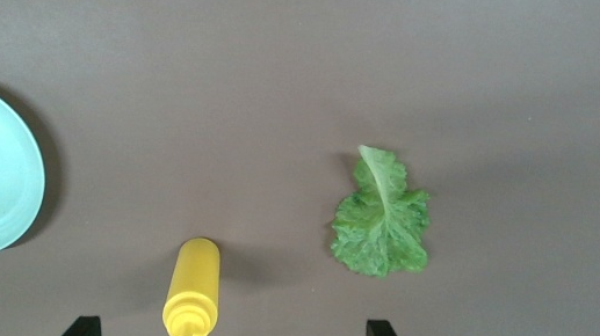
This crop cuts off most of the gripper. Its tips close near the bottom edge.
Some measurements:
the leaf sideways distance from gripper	13.7 centimeters to the right
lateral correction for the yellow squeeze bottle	5.2 centimeters to the left
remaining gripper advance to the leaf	32.8 centimeters
